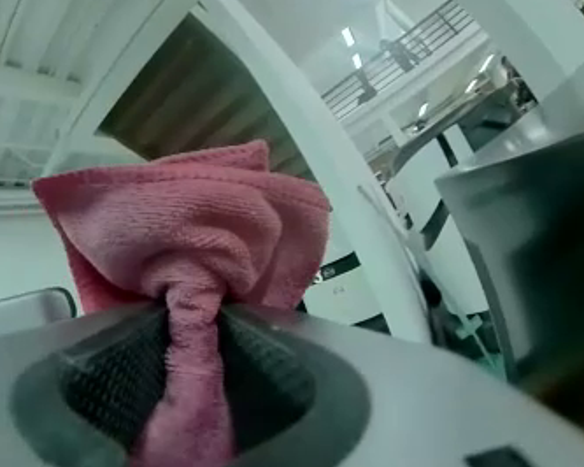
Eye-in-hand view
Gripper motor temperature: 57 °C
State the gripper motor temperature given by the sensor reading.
The gripper motor temperature is 57 °C.
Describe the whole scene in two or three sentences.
A pink cloth is bunched up and pinched in the gripper at the bottom of the view, with its upper part fanned out and flopping over. Behind it is a large indoor space with white beams or columns, ceiling lights and an upper level with a railing. A dark, curved object that may be the back of a chair fills part of the right side.
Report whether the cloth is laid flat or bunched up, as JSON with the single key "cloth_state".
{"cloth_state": "bunched up"}
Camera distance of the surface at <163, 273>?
91 millimetres
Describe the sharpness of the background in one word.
Blurry
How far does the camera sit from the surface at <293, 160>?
2648 millimetres
